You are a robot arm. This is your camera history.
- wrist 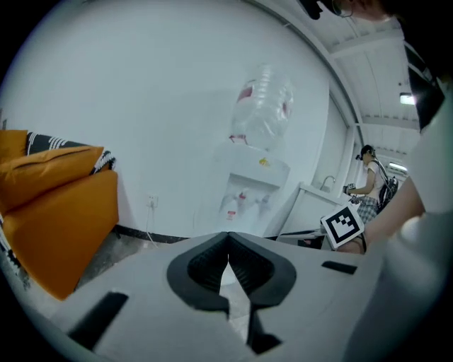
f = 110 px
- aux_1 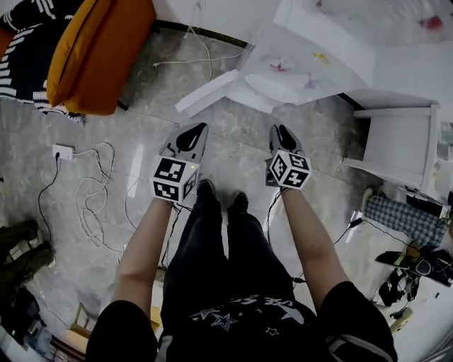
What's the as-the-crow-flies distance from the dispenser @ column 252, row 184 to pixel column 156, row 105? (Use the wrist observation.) 0.663 metres
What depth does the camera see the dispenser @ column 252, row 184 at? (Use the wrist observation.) 0.359 metres
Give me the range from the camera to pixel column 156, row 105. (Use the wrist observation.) 0.465 metres
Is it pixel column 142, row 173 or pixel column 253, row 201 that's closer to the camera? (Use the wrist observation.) pixel column 253, row 201
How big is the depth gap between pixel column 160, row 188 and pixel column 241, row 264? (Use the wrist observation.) 0.528 metres
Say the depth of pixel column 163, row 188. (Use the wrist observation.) 0.614 metres
